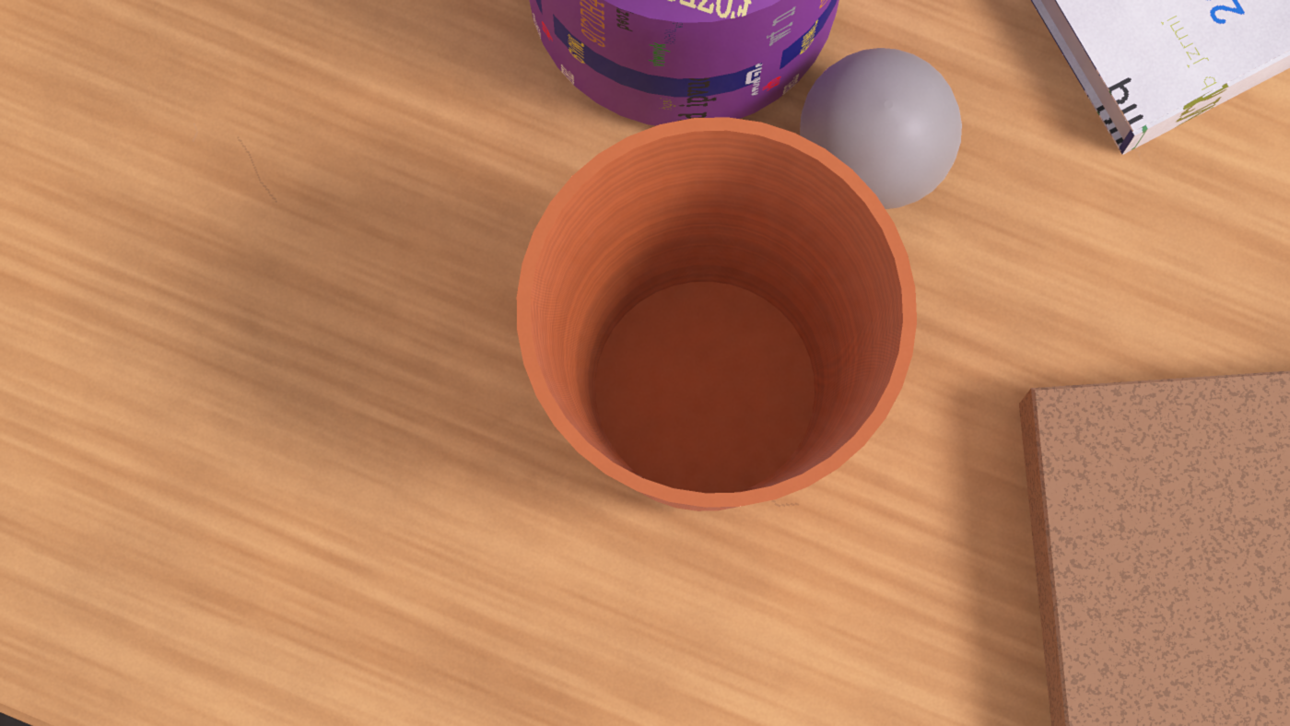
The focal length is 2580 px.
From the viewpoint of this shot, is the ball located at (885, 122) under 33 cm away?
A) No B) Yes
Answer: A
Estimate the distance from the camera to the cup located at (716, 312).
A) 35.6 cm B) 64.4 cm
Answer: B
Please report the distance between the lens and the point at (1280, 448).
A) 132.2 cm B) 62.0 cm C) 29.1 cm
Answer: B
In this picture, how far from the camera is the point at (223, 448)?
A) 33.2 cm B) 64.0 cm
Answer: B
What's the straight distance from the cup located at (716, 312) over to the ball located at (885, 122)?
A) 9.3 cm B) 4.7 cm C) 6.6 cm D) 3.3 cm
Answer: C
